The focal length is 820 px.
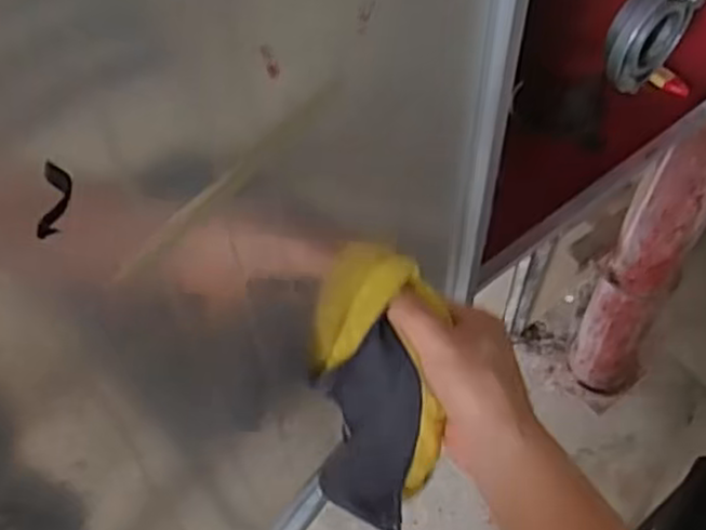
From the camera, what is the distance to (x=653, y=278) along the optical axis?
4.090 ft

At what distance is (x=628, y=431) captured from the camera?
4.980 feet

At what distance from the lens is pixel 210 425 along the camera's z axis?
1.55 metres

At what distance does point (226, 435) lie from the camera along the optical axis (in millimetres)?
1545

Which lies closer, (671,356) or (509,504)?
(509,504)

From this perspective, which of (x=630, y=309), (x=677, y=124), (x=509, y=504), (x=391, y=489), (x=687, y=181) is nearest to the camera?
(x=509, y=504)

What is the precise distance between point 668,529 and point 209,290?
880 mm

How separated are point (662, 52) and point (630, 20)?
7.6 centimetres

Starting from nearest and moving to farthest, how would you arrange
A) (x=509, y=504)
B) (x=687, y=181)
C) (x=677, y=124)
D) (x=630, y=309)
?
(x=509, y=504) < (x=677, y=124) < (x=687, y=181) < (x=630, y=309)

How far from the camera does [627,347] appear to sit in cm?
145.8

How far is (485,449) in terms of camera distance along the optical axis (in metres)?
0.42

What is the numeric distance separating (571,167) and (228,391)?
0.90 m

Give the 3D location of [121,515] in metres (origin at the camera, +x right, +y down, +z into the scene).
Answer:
(-0.429, 0.467, 1.544)

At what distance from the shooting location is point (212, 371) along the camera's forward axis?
1.54m

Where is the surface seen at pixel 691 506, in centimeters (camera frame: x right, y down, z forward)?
(43.9, 31.3, 100.8)

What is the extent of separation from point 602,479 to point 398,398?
119.2 cm

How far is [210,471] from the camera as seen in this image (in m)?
1.52

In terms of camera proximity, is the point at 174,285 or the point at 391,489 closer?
the point at 391,489

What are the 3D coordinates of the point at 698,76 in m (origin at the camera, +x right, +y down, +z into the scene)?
(0.361, -0.197, 0.841)

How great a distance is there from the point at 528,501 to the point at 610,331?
1.05 m

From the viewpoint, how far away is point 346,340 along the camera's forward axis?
1.538ft

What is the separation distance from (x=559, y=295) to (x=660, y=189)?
23.16 inches
